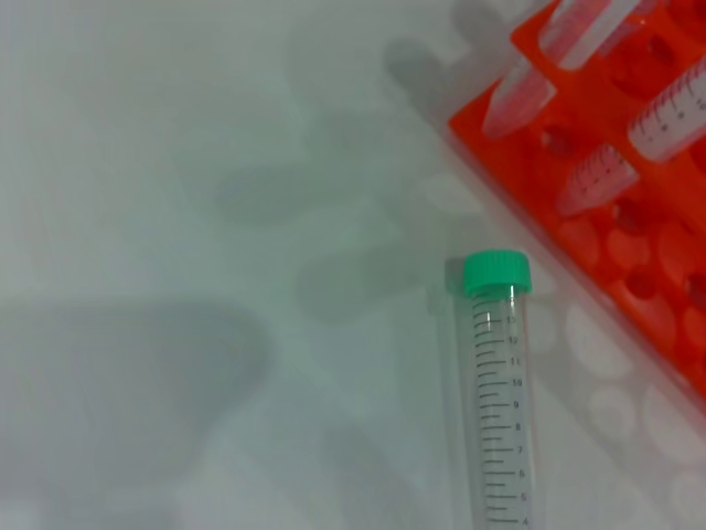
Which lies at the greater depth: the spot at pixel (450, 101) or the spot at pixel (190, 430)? spot at pixel (450, 101)
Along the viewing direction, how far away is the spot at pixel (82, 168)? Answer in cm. 20.0
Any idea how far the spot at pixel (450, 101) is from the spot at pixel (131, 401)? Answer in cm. 14.9
